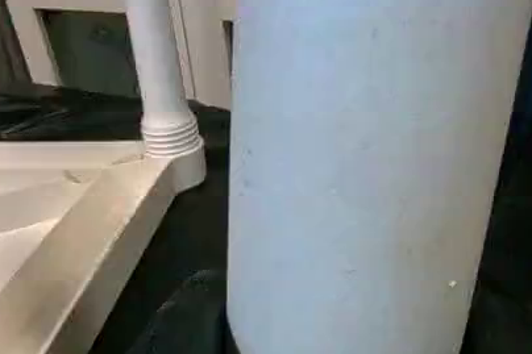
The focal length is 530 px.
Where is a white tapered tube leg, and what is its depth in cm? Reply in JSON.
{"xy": [382, 33], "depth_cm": 6.2}
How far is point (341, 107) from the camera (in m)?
0.066
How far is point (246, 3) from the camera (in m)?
0.072
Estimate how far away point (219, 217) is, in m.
0.439
